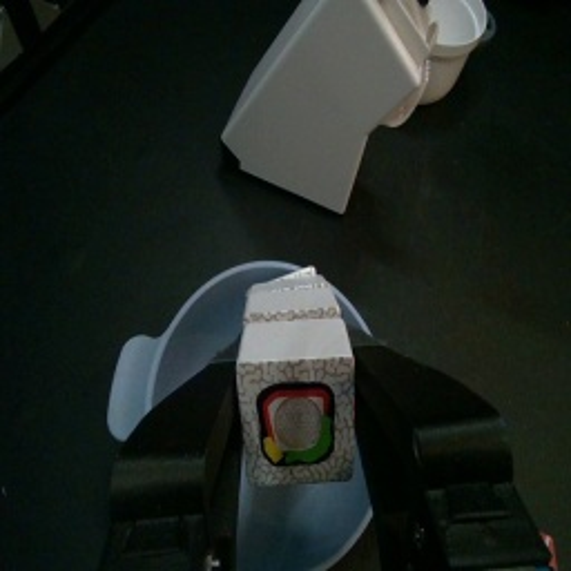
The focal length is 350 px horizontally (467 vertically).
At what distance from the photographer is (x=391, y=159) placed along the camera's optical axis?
33.0 centimetres

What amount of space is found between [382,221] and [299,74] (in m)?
0.117

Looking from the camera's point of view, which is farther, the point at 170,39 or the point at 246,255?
the point at 170,39

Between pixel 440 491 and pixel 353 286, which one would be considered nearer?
pixel 440 491

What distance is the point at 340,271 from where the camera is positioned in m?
0.277

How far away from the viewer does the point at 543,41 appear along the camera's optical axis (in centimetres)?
43.9

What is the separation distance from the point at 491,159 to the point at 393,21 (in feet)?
0.632

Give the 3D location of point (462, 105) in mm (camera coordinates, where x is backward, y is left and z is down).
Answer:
(-372, -189, -147)

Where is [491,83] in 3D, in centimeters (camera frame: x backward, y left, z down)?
(-39.4, -23.3, -17.5)

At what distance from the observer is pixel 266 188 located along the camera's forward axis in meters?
0.301

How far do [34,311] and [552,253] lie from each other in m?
0.417

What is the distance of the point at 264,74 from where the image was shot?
0.832 ft

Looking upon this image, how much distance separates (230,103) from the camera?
1.099 feet

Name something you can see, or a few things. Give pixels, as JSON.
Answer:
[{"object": "grey-blue bowl", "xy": [161, 380]}, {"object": "sushi roll", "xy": [297, 393]}]

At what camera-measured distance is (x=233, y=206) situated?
0.290 metres

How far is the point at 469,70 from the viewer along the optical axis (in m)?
0.399

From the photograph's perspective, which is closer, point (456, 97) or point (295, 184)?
point (295, 184)

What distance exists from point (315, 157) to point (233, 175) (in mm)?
75
